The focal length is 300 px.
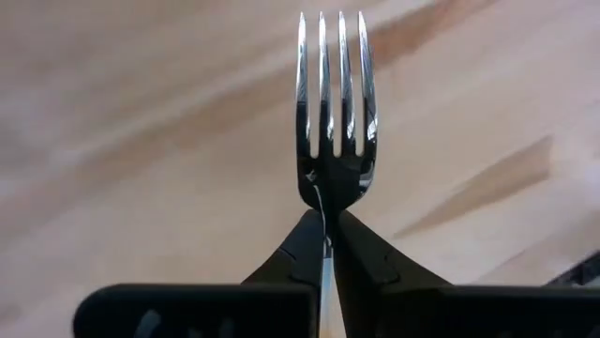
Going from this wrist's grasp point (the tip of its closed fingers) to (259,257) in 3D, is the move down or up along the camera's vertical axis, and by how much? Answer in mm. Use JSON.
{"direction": "down", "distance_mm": 22}

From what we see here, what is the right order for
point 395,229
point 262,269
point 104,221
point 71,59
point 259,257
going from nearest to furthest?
point 262,269, point 71,59, point 104,221, point 259,257, point 395,229

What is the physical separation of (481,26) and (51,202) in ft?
0.63

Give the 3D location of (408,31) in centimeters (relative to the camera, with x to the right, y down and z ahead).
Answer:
(4.5, -5.9, 12.8)

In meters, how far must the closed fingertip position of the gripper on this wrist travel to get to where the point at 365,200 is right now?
0.05

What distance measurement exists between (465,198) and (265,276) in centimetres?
15.7

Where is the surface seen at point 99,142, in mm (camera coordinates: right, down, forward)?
(-71, -10, 106)

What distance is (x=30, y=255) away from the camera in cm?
11.3

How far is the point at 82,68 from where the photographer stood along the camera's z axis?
0.10 metres

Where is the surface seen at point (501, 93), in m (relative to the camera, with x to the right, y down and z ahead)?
(0.104, -0.041, 0.157)

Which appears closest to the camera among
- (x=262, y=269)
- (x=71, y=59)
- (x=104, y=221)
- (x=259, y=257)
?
(x=262, y=269)

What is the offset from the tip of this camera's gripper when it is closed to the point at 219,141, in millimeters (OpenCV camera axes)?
(-43, -31, 10)

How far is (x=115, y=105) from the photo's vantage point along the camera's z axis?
0.340 feet

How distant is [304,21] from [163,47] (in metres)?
0.05

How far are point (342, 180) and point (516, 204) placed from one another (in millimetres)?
168

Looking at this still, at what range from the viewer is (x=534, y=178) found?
7.57 inches

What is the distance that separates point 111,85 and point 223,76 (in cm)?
3.7

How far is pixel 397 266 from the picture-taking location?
66mm

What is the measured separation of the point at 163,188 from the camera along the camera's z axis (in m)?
0.12

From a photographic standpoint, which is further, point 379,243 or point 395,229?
point 395,229

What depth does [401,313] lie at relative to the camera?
1.94 inches

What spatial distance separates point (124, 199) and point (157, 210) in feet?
0.04

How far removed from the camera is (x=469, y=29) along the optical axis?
0.450ft

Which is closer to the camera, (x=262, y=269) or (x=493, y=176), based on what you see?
(x=262, y=269)

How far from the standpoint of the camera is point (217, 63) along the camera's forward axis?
0.358ft

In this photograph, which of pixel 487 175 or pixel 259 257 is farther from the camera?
pixel 487 175

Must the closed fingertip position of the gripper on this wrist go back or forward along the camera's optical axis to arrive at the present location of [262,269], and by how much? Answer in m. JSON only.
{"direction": "back", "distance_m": 0.046}
